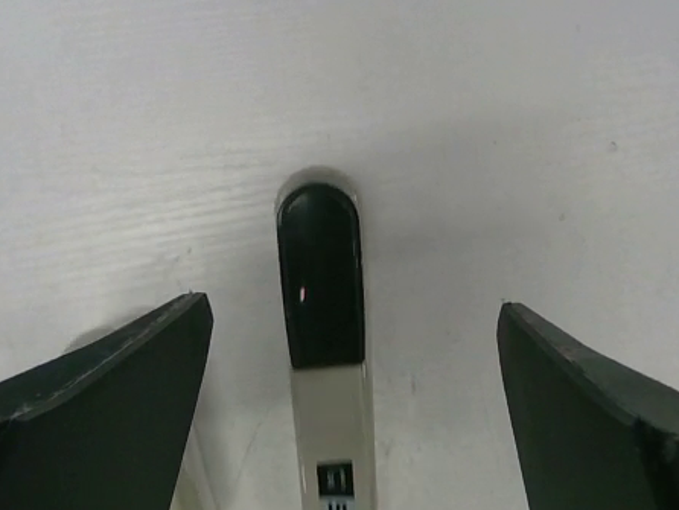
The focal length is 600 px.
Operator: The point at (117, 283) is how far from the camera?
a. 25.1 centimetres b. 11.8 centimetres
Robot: a. 25.1 centimetres
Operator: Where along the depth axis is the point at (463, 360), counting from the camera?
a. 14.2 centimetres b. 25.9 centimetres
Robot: b. 25.9 centimetres
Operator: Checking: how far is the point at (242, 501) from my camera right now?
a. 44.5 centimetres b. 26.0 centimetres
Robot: b. 26.0 centimetres
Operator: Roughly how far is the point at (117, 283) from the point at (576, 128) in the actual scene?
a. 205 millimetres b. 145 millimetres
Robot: a. 205 millimetres
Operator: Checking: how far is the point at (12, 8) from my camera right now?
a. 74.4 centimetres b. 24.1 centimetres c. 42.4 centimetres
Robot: b. 24.1 centimetres
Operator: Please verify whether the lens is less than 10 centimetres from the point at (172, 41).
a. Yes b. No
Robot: b. No
